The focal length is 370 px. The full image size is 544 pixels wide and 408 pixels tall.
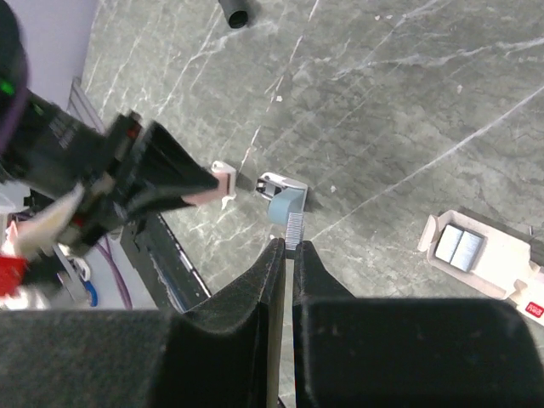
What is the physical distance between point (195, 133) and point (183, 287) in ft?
0.691

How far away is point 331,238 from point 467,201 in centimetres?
12.6

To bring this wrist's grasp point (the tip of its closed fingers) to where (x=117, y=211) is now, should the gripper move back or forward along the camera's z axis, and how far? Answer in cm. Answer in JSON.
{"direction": "forward", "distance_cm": 11.0}

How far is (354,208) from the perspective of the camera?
0.315 m

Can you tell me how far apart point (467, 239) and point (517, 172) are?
0.054 meters

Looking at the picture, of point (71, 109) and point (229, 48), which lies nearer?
point (229, 48)

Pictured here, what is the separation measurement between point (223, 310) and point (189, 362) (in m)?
0.042

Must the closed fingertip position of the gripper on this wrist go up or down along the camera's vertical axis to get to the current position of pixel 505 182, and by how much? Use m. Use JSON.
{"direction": "up", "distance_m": 0.032}

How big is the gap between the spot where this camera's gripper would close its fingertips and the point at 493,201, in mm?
165

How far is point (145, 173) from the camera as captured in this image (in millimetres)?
286

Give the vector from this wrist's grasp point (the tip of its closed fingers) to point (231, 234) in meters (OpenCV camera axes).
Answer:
(-0.055, 0.017, 0.291)

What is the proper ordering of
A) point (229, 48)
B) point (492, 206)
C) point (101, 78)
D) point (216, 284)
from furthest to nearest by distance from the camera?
point (101, 78), point (216, 284), point (229, 48), point (492, 206)

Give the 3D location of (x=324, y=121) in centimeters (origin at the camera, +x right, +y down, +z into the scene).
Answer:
(4.8, -7.5, 33.3)

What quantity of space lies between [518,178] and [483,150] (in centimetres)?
2.9

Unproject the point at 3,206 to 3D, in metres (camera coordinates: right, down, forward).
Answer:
(-0.371, 0.004, 0.546)

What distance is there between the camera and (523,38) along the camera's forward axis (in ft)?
0.707

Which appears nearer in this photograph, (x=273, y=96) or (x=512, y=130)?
(x=512, y=130)

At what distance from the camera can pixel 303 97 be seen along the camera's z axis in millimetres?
349

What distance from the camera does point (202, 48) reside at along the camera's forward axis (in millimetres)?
462

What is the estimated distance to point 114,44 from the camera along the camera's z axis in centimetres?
64.5

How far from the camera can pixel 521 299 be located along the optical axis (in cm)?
21.0

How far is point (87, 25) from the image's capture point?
0.726m

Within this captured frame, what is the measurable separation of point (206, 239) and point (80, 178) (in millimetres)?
234

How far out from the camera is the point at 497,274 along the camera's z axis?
9.09 inches

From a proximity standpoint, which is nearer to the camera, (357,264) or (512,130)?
(512,130)

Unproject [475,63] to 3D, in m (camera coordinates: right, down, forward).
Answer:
(0.138, -0.096, 0.237)

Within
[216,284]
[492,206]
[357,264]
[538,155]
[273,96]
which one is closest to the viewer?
[538,155]
